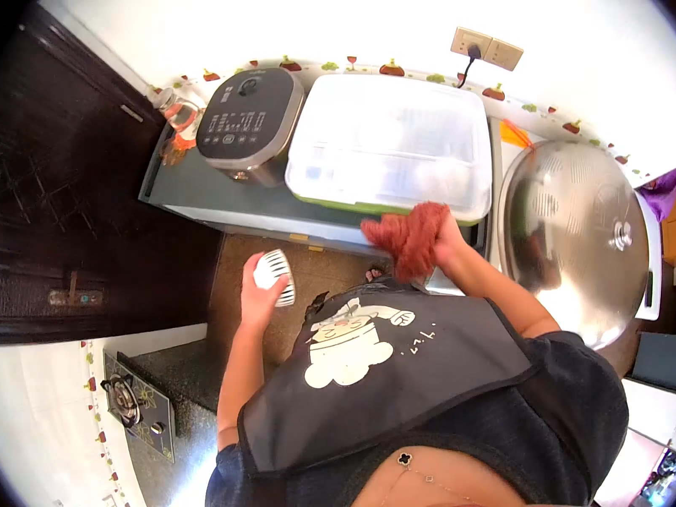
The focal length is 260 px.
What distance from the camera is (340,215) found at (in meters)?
0.861

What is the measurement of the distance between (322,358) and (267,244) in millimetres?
1452

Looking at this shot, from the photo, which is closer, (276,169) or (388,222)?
(388,222)

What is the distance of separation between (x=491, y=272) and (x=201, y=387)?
1162 mm

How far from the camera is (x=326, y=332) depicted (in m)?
0.284

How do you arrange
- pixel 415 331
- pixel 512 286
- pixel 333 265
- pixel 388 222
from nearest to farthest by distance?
pixel 415 331 → pixel 512 286 → pixel 388 222 → pixel 333 265

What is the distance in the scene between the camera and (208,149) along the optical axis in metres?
0.561

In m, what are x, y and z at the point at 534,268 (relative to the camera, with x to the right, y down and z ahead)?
(0.465, 0.033, 0.487)

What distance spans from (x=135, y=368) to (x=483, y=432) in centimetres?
121.2

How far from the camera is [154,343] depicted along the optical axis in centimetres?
119.0

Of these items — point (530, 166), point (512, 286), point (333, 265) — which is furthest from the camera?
point (333, 265)

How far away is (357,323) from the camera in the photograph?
279mm

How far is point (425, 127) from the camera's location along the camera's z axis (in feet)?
2.188

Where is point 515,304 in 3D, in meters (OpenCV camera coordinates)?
(0.281, 0.079, 0.338)

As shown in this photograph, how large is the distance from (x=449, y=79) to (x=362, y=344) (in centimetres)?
72.7

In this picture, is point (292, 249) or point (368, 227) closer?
point (368, 227)

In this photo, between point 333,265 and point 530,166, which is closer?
point 530,166

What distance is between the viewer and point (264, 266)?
19.29 inches

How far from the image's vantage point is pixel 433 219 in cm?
41.5

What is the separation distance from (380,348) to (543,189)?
0.574m

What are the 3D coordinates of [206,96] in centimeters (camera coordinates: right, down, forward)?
(-50.2, -59.6, 76.4)

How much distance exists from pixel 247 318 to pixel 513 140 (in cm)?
86.9

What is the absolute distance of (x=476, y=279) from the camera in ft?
1.255
